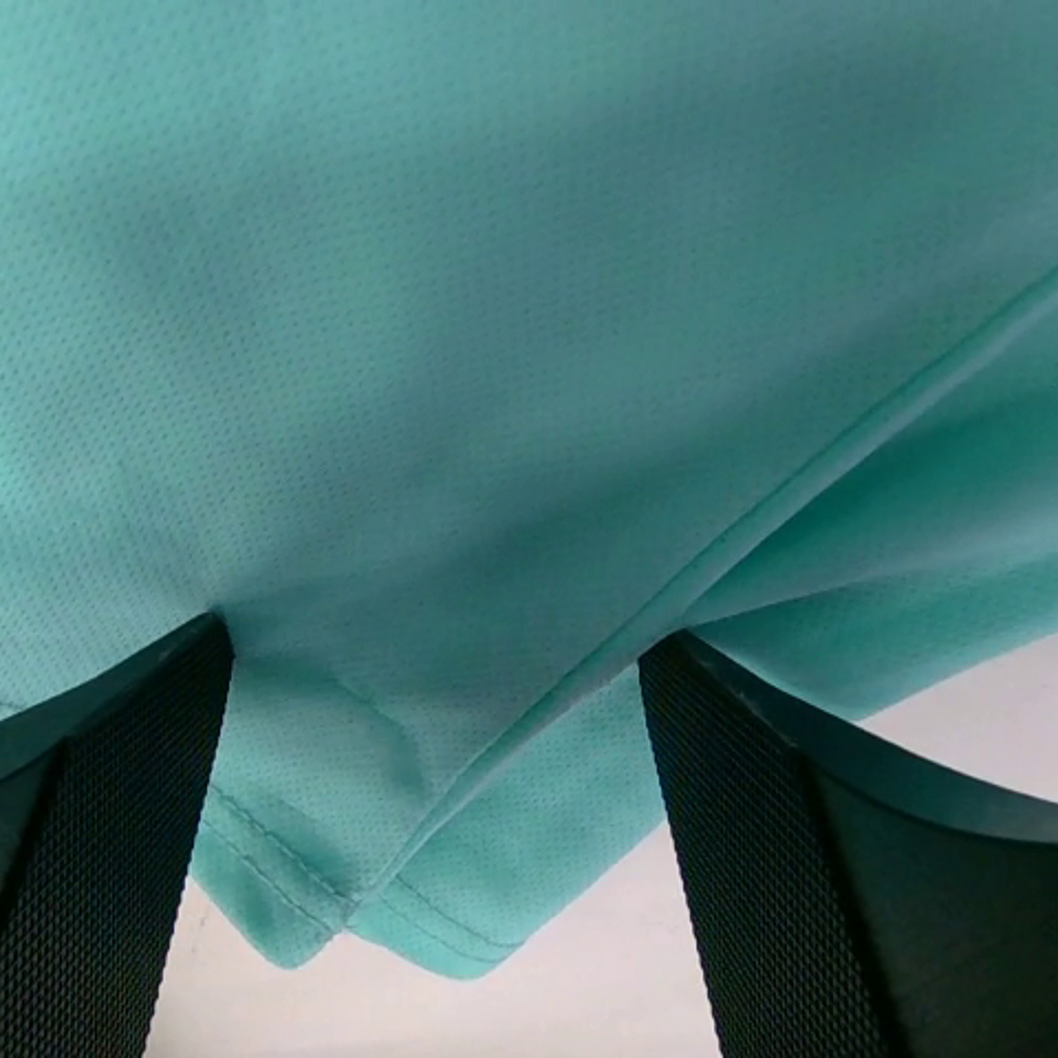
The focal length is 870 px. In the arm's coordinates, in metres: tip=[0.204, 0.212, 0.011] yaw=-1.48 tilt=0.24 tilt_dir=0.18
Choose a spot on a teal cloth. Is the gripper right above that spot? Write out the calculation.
Teal cloth: pixel (472, 347)
Going straight down, the gripper lands at: (428, 630)
Offset right in the picture ≈ 0.006 m
Offset up in the picture ≈ 0.052 m
Picture right, in the arm's axes = (cos(yaw), sin(yaw)) = (cos(-1.48), sin(-1.48)) = (0.091, -0.996)
Picture up, in the arm's axes = (-sin(yaw), cos(yaw)) = (0.996, 0.091)
Move = offset right × picture right + offset up × picture up = 0.006 × (0.091, -0.996) + 0.052 × (0.996, 0.091) = (0.052, -0.001) m
Goal = tip + move = (0.204, 0.212) + (0.052, -0.001) = (0.256, 0.211) m
Distance to move = √(0.052² + (-0.001)²) = 0.052 m
Lined up (within 0.02 m)? 0.052 ≥ 0.02, so no
